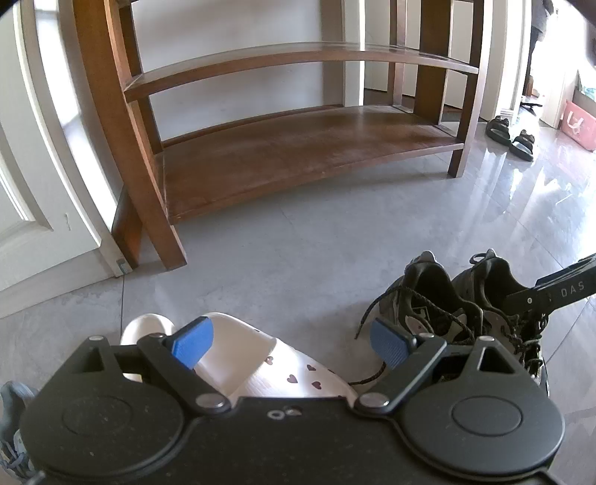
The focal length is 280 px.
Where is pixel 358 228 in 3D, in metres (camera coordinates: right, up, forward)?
(0.109, 0.043, 0.461)

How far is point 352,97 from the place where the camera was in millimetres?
698

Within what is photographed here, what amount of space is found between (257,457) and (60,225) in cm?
41.9

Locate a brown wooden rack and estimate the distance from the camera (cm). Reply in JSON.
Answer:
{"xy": [298, 157], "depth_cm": 44.7}

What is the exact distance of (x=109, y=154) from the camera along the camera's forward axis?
16.10 inches

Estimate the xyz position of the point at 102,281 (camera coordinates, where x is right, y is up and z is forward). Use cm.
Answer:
(-33.9, -4.8, 40.5)

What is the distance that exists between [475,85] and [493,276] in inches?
16.15

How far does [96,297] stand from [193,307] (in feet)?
0.645

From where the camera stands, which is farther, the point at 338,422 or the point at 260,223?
the point at 260,223

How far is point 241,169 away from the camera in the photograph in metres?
0.430

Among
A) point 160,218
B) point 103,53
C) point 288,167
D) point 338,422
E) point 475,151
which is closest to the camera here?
point 338,422

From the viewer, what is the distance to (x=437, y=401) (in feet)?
0.176

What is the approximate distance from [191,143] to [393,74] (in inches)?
21.96

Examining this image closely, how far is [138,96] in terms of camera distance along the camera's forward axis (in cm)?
23.5

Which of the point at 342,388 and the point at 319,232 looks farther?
the point at 319,232

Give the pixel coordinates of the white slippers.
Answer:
(261,358)

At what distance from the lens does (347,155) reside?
0.449m

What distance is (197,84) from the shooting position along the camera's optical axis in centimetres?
54.7

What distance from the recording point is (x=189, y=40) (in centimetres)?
46.6
